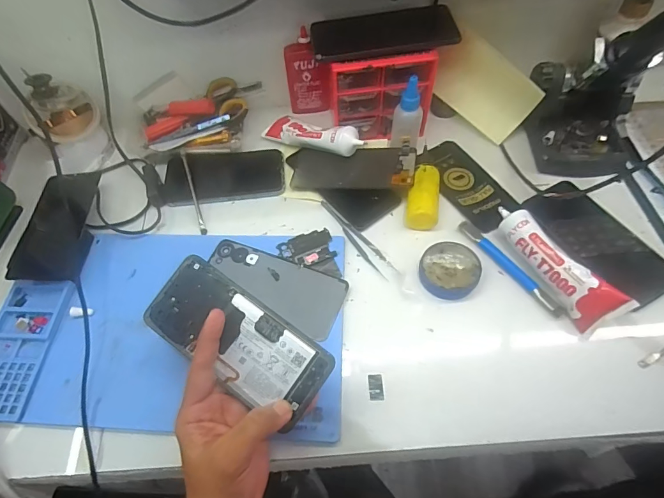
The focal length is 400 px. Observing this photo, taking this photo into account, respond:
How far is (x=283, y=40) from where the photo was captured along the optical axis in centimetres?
54.5

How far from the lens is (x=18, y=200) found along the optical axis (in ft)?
1.653

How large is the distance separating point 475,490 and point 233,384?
35.88 inches

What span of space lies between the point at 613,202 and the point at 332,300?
14.02 inches

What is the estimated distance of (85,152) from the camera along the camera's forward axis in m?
0.527

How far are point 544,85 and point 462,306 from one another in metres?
0.285

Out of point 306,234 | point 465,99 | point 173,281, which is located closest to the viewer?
point 173,281

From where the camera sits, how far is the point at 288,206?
51.3cm

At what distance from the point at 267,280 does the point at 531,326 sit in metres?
0.278

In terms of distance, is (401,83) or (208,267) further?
(401,83)

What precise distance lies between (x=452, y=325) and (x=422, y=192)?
0.507 feet

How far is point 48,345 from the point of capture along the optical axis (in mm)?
404

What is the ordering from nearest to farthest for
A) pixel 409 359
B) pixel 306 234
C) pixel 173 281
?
pixel 173 281 < pixel 409 359 < pixel 306 234

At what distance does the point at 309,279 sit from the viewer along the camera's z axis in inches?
17.51

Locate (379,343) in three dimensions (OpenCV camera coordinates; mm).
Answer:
(48, 97, 416)

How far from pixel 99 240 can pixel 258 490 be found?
0.337 m

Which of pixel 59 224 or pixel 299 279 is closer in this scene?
pixel 299 279

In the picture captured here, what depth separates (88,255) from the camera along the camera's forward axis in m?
0.465

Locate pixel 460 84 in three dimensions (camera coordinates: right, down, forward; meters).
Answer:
(0.175, -0.226, 0.565)

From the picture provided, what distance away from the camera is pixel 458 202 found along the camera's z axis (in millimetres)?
504

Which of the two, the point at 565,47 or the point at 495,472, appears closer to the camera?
the point at 565,47

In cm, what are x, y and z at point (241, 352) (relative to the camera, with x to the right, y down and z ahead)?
(-7.9, 8.9, 34.5)

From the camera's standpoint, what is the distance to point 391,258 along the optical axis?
46.4cm
